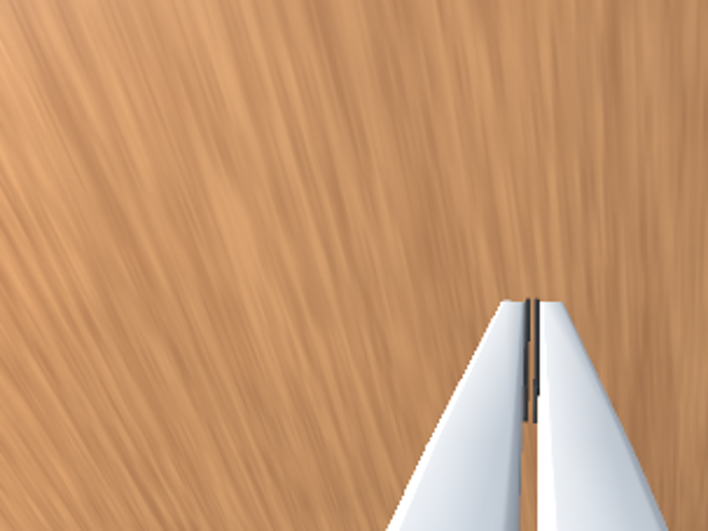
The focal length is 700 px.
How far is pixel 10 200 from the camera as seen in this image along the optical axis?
0.30 metres

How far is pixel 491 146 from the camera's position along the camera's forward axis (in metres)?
0.23

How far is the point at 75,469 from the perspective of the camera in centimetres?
38.6

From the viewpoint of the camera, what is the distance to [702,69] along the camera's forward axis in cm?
20.0

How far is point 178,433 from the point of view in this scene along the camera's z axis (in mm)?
357

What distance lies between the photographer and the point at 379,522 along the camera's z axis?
365 mm

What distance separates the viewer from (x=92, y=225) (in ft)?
0.97
